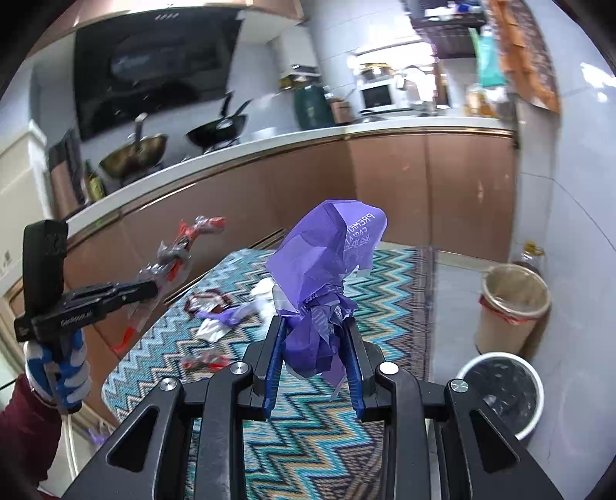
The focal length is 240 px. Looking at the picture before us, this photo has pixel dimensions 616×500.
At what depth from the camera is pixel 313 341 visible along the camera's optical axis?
0.09m

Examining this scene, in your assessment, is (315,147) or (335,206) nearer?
(335,206)

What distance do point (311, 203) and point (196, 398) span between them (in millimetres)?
1089

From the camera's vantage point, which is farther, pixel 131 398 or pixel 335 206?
pixel 131 398

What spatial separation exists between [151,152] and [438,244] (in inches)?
56.82

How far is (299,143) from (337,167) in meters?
0.30

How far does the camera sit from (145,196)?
554 millimetres

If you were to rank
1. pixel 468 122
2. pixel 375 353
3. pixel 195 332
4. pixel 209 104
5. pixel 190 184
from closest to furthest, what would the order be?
pixel 375 353
pixel 195 332
pixel 190 184
pixel 468 122
pixel 209 104

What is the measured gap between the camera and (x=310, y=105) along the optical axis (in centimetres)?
123.2

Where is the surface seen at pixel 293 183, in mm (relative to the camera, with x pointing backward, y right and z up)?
(-992, -87, 340)

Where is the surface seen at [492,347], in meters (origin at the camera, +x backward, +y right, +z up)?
(-0.613, 0.622, -0.301)

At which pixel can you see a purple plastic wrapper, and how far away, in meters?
(327,250), 0.097 meters

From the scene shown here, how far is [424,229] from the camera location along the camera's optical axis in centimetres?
120.0

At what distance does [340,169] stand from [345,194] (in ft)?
0.48

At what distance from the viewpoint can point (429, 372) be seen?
268 millimetres

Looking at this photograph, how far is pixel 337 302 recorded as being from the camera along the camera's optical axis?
0.11 meters

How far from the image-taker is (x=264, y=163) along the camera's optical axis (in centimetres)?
85.7

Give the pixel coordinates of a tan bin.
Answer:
(512, 304)

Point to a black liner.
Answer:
(501,389)

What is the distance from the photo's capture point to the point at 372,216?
3.99 inches
